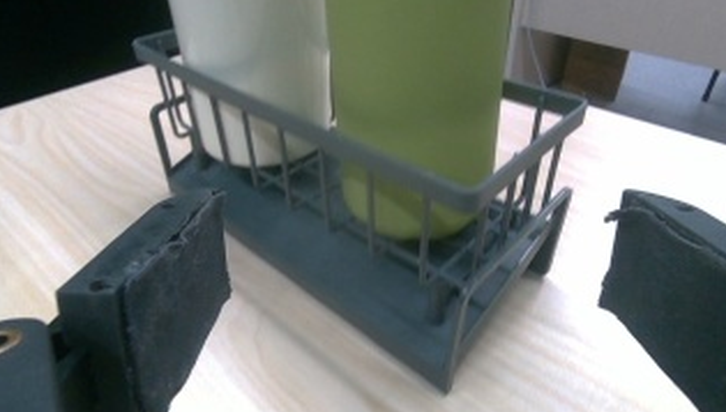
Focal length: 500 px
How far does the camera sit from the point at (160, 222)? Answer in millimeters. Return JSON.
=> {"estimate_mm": 83}
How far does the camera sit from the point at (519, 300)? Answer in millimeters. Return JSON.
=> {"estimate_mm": 259}
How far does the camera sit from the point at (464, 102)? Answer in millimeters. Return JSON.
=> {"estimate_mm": 181}
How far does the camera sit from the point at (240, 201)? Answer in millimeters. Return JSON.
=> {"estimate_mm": 303}
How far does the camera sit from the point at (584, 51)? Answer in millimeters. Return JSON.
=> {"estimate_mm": 1944}
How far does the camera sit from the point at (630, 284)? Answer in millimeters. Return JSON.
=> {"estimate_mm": 92}
